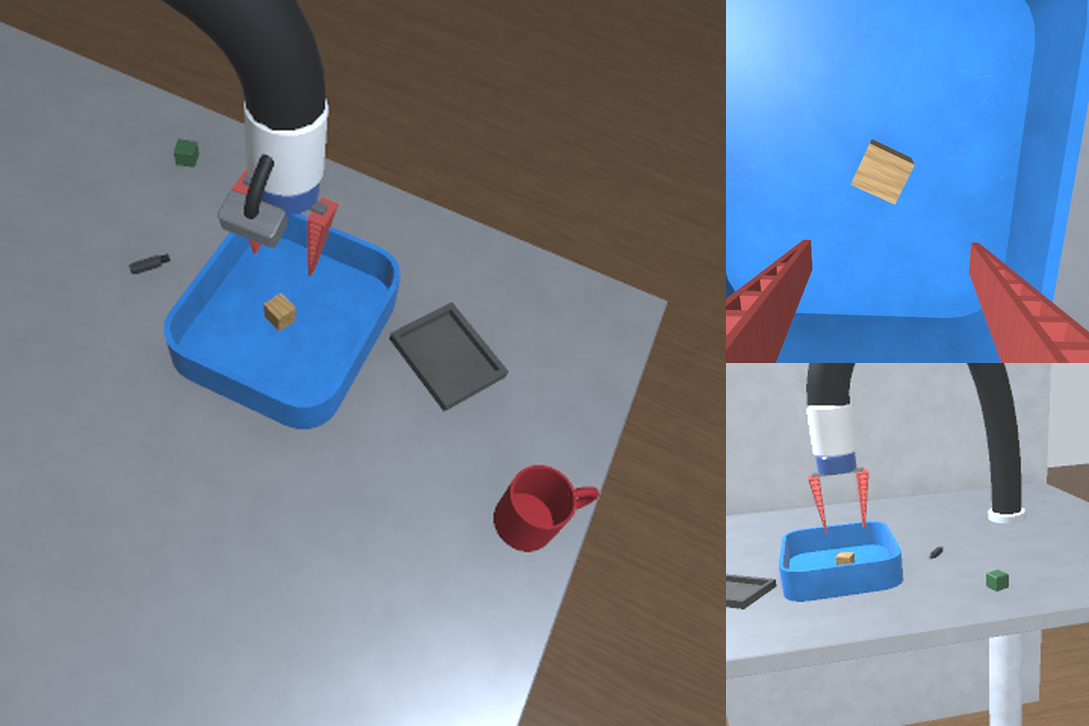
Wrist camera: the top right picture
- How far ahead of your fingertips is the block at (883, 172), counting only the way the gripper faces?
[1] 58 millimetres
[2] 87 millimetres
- 1
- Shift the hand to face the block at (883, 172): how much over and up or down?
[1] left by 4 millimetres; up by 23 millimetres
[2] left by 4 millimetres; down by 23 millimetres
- 1
